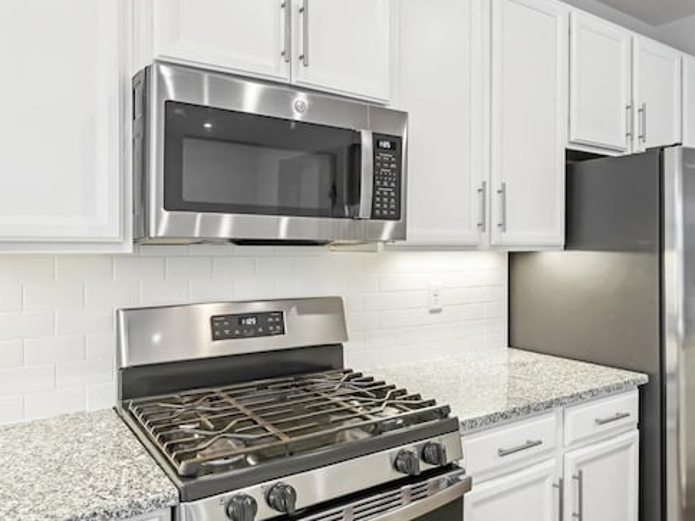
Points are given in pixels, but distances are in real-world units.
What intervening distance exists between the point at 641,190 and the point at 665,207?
122 mm

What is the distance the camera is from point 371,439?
1.39 meters

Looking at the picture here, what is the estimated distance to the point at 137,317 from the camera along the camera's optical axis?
1.70 metres

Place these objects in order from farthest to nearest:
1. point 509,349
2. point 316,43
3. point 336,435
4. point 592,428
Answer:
point 509,349 > point 592,428 > point 316,43 > point 336,435

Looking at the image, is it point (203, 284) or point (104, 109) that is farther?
point (203, 284)

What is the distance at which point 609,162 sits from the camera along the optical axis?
2297 millimetres

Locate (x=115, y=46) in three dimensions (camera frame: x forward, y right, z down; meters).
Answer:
(1.41, -0.57, -0.52)

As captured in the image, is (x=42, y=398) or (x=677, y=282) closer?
(x=42, y=398)

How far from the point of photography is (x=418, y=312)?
2.38 m

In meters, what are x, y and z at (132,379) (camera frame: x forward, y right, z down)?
(1.68, -0.62, 0.35)

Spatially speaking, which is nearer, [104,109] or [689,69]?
[104,109]

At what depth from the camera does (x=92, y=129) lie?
139 centimetres

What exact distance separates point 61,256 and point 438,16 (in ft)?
4.80

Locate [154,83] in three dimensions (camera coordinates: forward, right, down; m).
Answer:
(1.37, -0.46, -0.42)

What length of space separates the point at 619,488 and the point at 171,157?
190 cm

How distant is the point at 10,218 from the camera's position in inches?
50.9

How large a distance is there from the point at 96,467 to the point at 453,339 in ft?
5.21

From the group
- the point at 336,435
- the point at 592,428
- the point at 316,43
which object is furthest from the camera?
the point at 592,428

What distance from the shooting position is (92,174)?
1.40 metres

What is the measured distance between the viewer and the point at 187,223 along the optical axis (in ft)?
4.65

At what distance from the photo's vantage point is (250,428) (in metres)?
1.42

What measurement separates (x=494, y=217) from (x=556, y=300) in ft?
1.85

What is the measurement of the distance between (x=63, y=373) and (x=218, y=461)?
0.69 metres
